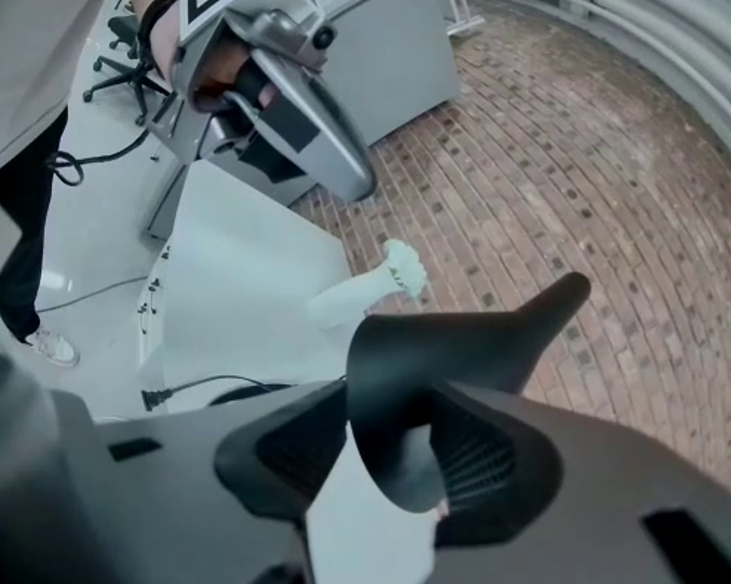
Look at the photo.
nearer the camera, the surface at x=196, y=367 or the surface at x=517, y=293: the surface at x=196, y=367
the surface at x=338, y=340 z-depth: 626 mm
further back: the surface at x=270, y=87 or the surface at x=475, y=311: the surface at x=475, y=311
the surface at x=524, y=218 z distance from camera: 567 mm
sensor-to-surface at x=422, y=225 distance: 741 mm
